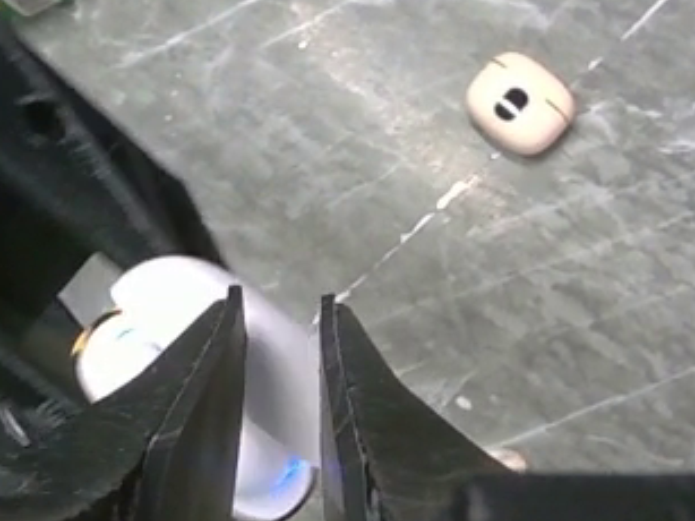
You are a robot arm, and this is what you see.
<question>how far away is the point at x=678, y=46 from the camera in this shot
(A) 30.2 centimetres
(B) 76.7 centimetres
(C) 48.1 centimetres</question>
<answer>C</answer>
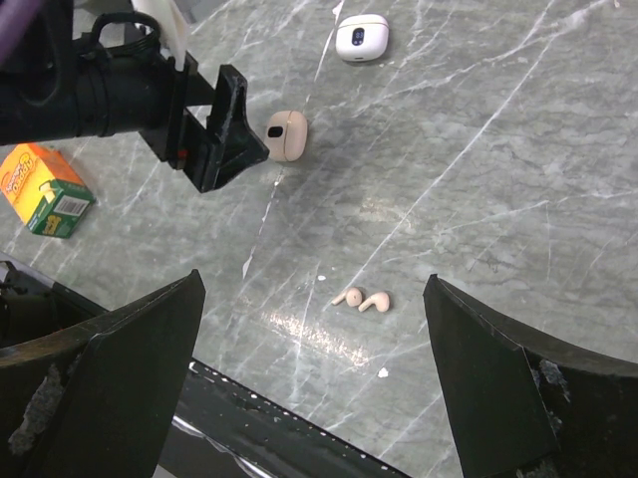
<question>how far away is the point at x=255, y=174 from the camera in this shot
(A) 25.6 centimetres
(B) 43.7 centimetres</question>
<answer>B</answer>
